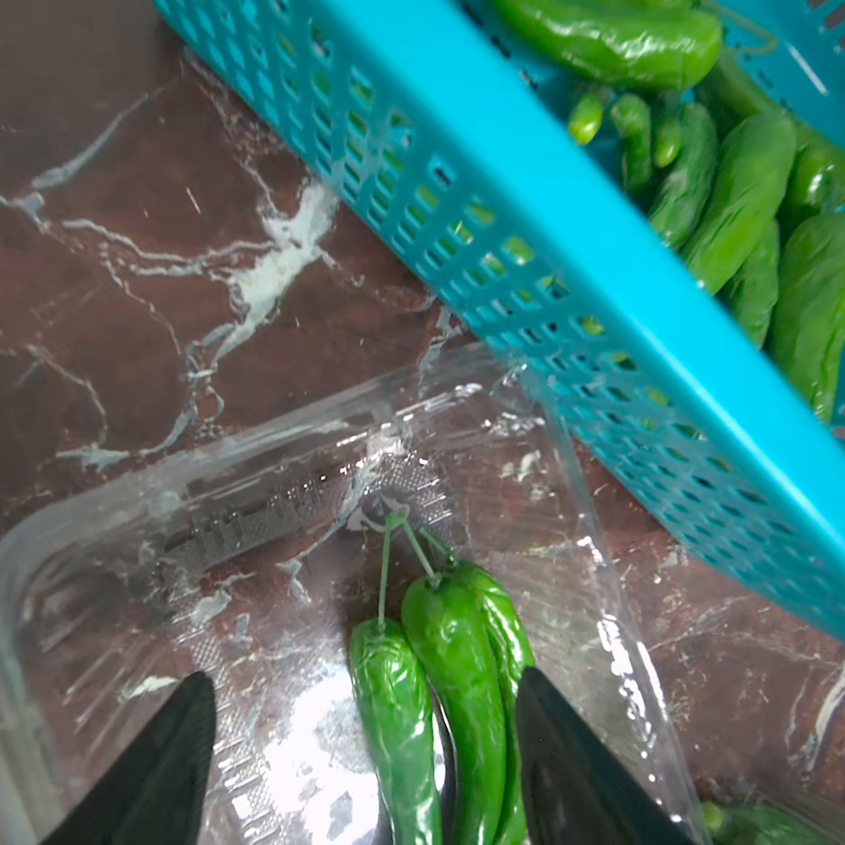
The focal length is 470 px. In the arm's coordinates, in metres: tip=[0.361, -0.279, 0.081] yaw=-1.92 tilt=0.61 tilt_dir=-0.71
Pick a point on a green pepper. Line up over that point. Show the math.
Green pepper: at (826, 256)
Where the gripper would land: (317, 604)
Gap right in the image ≈ 0.169 m
Gap up in the image ≈ 0.108 m
Image right, in the arm's axes = (cos(yaw), sin(yaw)) = (cos(-1.92), sin(-1.92)) = (-0.342, -0.940)
Image up, in the arm's axes = (-sin(yaw), cos(yaw)) = (0.940, -0.342)
Move = gap right × image right + gap up × image up = 0.169 × (-0.342, -0.940) + 0.108 × (0.940, -0.342) = (0.044, -0.196) m
Target = tip + move = (0.361, -0.279) + (0.044, -0.196) = (0.405, -0.475) m
Distance to move = √(0.044² + (-0.196)²) = 0.201 m
Already lined up (within 0.02 m)? 0.201 ≥ 0.02, so no
